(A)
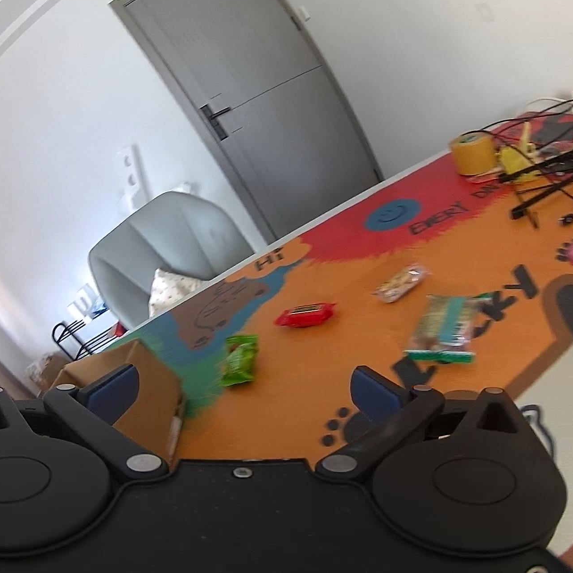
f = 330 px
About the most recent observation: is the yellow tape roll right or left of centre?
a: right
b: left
a

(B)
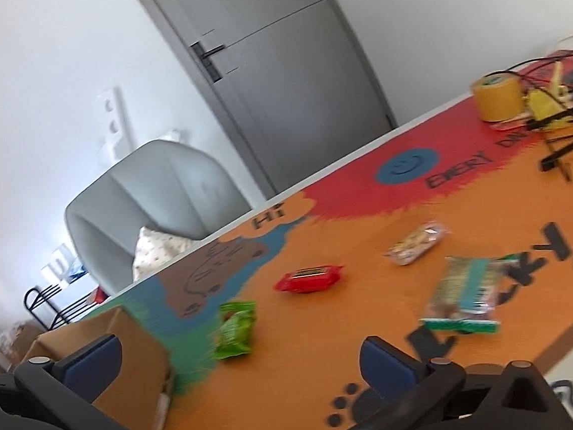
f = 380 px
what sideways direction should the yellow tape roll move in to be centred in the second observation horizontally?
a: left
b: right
a

